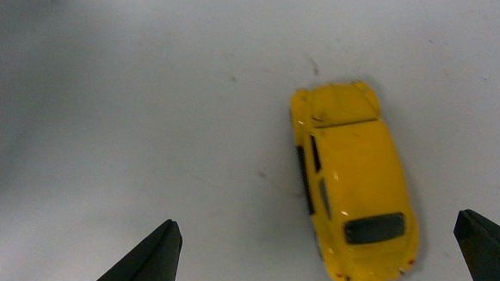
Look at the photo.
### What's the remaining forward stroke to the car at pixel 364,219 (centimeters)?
about 3.0 cm

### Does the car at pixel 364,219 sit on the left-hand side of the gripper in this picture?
no

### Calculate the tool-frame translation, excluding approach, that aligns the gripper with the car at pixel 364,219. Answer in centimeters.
right by 2.8 cm, down by 2.6 cm

